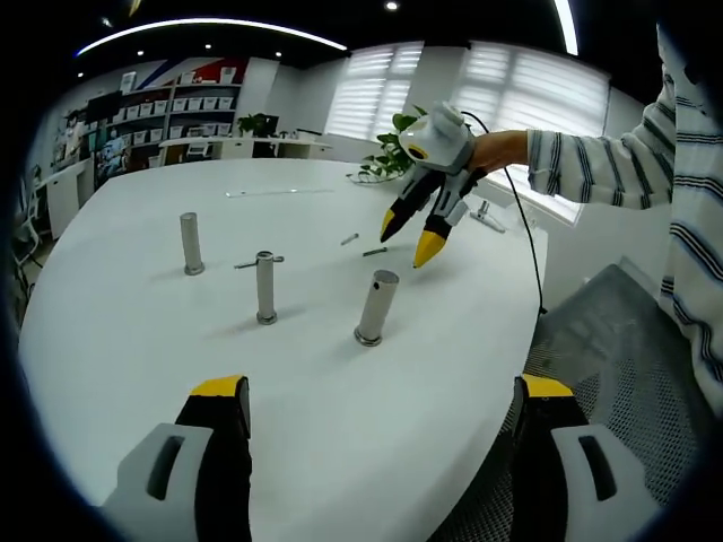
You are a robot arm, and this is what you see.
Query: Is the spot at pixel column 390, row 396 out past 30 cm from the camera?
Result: No
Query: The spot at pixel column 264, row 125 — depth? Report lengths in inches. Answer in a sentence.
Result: The range from the camera to the spot at pixel column 264, row 125 is 104.0 in.
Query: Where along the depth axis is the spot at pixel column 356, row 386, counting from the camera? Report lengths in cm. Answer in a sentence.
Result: The camera sees the spot at pixel column 356, row 386 at a depth of 16.4 cm.
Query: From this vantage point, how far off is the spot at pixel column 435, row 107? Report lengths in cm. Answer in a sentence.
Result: Looking through the camera, the spot at pixel column 435, row 107 is about 21.5 cm away.
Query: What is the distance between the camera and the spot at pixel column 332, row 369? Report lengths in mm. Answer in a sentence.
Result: Along the camera's viewing axis, the spot at pixel column 332, row 369 is 171 mm out.
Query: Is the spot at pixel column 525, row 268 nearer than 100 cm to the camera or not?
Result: Yes
